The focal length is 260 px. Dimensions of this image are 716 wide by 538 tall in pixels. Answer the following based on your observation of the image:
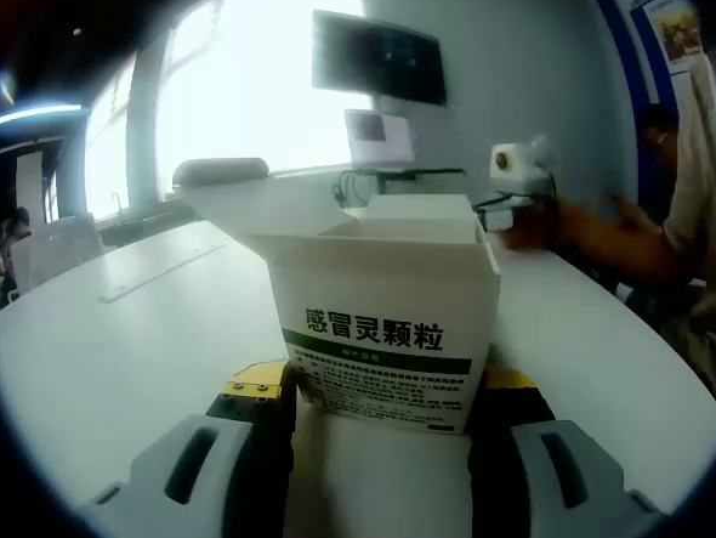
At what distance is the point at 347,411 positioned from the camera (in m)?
0.104

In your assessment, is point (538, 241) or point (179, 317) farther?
point (538, 241)

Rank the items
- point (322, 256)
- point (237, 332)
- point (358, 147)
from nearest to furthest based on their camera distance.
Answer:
1. point (322, 256)
2. point (237, 332)
3. point (358, 147)

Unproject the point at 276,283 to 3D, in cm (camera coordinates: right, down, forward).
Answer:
(-2.9, 0.5, 8.8)

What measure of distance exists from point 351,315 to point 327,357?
2.5 cm

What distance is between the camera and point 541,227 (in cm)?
26.2

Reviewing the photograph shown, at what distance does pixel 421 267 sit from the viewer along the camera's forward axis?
0.066 meters

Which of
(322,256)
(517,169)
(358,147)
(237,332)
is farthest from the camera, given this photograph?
(358,147)

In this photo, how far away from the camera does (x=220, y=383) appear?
126 millimetres

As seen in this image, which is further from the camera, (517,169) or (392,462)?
(517,169)

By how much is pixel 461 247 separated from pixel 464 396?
56 millimetres

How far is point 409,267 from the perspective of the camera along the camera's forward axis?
6.7cm

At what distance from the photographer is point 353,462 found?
0.084 metres

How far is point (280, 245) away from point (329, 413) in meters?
0.083

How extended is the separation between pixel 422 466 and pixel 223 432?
0.242ft

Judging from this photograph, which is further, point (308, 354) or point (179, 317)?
point (179, 317)

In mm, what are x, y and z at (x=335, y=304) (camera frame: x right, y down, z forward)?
(-7, 11, 81)

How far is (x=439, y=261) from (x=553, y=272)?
26.2 cm

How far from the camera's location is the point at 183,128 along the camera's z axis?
1.321 metres

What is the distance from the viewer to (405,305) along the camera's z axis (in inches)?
2.85

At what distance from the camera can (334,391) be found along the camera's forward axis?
0.101m

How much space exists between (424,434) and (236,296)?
0.628 feet

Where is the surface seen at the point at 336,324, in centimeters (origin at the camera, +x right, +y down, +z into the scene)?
(-0.7, 1.9, 8.5)
